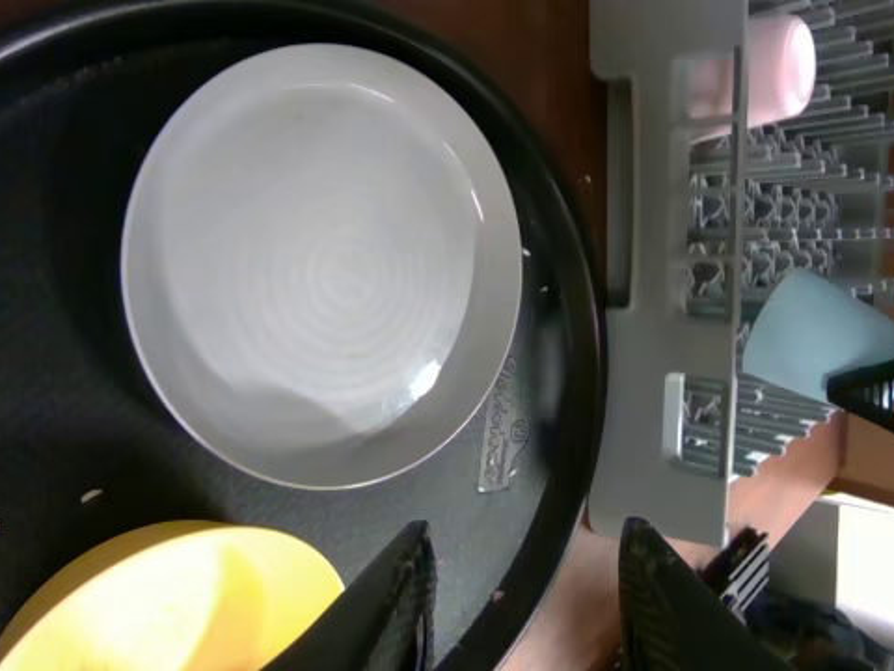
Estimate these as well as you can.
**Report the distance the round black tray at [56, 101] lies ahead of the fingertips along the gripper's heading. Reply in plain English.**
The along-axis distance from the fingertips to the round black tray works out to 13.8 centimetres.

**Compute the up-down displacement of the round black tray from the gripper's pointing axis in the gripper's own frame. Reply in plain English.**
In the gripper frame, the round black tray's up/down displacement from the approach line is 5.5 centimetres up.

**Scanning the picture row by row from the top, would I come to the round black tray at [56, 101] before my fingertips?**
Yes.

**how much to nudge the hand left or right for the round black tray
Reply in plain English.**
To line the gripper up with the round black tray, it needs to move 15.5 centimetres left.

